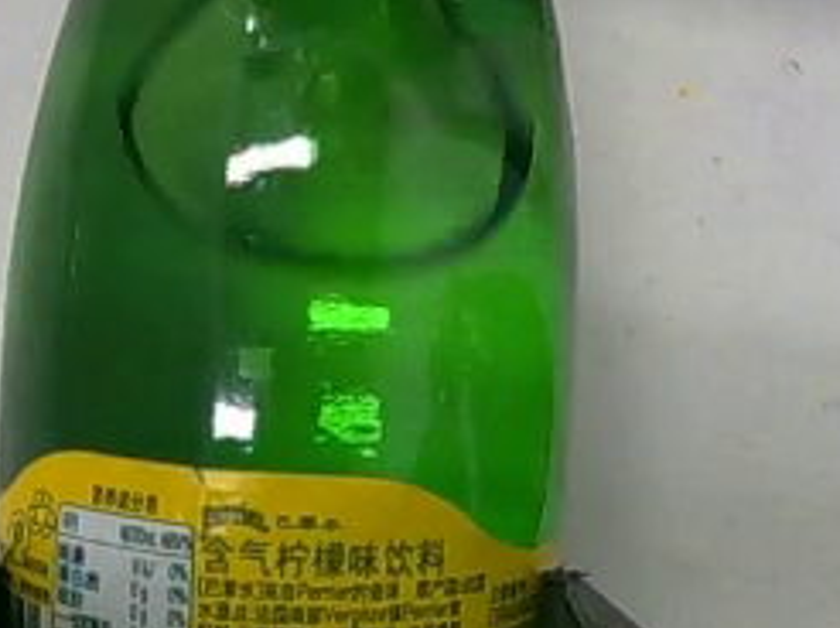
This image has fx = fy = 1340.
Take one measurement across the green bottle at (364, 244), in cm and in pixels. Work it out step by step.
Physical span ≈ 6.0 cm
Edge pixels: (17, 226), (572, 256)
Apparent span = √((572 − 17)² + (256 − 226)²) = 556 px
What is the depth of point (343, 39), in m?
0.136
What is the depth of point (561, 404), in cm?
14.4
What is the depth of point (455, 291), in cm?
13.4
